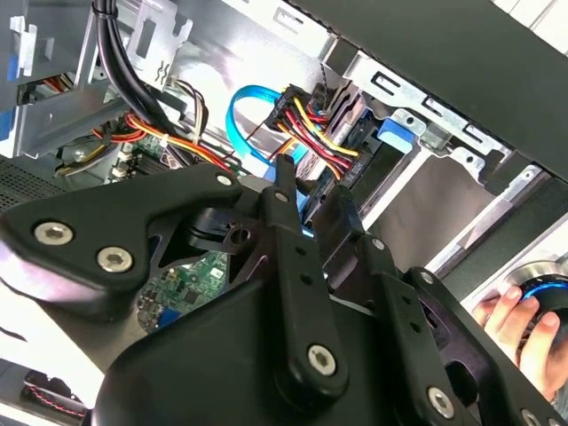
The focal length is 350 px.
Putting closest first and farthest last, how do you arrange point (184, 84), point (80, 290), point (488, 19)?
point (80, 290) → point (488, 19) → point (184, 84)

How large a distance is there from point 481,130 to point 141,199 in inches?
5.48

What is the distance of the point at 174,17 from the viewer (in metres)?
0.240

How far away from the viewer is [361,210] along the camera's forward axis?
195 millimetres

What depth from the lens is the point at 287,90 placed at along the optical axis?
172mm

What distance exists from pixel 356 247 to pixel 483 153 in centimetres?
8.9

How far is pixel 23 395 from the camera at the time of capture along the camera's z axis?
31.4 cm

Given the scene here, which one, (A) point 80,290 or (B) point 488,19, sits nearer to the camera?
(A) point 80,290

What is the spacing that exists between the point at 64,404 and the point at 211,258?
0.189m

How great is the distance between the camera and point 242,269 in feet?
0.351

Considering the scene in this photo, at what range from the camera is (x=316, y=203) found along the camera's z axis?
0.192 metres

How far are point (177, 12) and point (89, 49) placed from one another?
68mm

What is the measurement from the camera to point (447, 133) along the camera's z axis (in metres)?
0.164

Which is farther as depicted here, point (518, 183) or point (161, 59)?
point (161, 59)

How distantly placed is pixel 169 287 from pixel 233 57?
0.910 ft

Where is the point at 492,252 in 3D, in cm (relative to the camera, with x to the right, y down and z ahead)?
(10.4, 2.1, 17.4)

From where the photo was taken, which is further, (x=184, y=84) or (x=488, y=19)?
(x=184, y=84)

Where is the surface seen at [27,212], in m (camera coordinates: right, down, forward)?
(-0.050, 0.000, 0.068)

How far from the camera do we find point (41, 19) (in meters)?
0.225

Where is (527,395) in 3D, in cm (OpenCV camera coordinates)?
(6.0, 4.5, 8.5)

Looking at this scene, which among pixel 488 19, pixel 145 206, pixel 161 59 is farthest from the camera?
pixel 161 59

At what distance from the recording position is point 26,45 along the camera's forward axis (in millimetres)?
153

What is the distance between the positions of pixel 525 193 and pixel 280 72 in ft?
0.706
